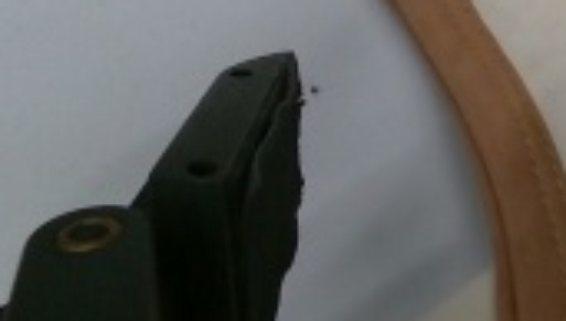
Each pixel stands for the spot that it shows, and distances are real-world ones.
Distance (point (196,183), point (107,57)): 8 centimetres
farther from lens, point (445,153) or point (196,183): Point (445,153)
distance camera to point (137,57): 14 centimetres
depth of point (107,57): 14 centimetres
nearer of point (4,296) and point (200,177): Point (200,177)
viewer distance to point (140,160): 14 centimetres
